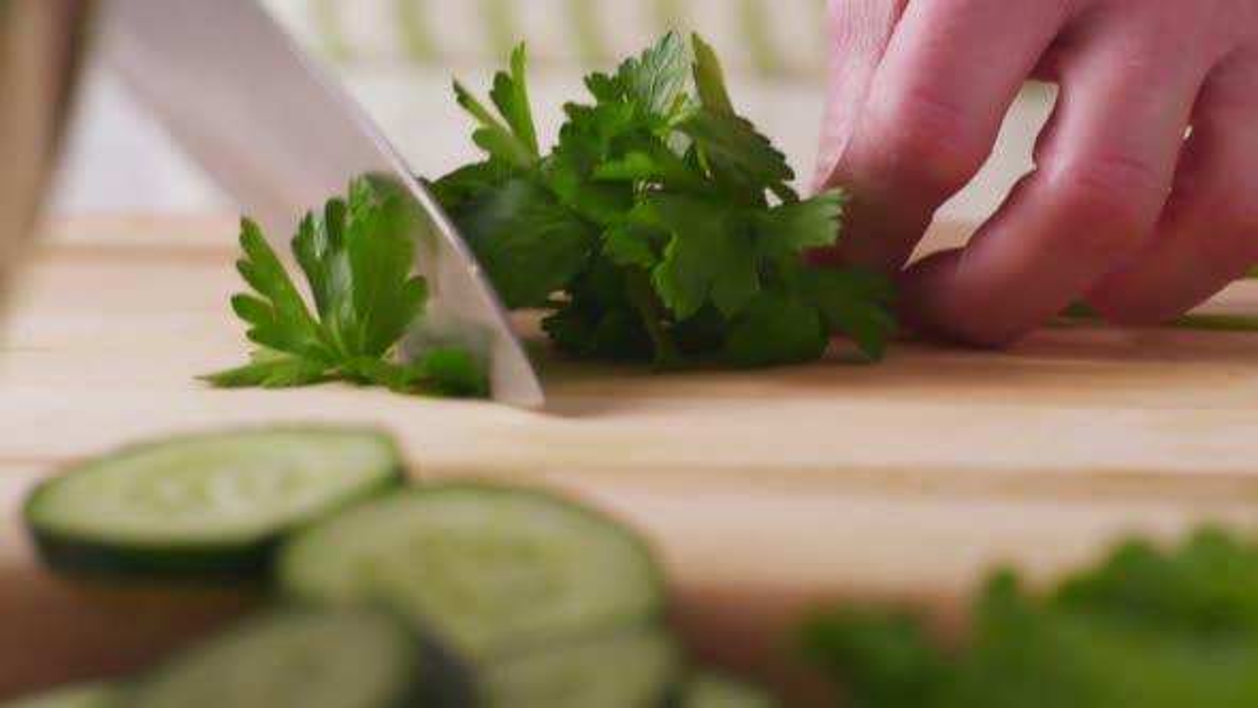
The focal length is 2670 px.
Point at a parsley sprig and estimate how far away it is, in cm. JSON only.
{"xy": [657, 222], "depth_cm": 46.2}
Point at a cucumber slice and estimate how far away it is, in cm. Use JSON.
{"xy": [480, 566], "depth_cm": 33.6}
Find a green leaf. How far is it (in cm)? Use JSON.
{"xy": [344, 299], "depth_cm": 46.1}
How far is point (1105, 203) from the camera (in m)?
0.487
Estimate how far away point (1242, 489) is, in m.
0.401
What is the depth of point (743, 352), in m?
0.478
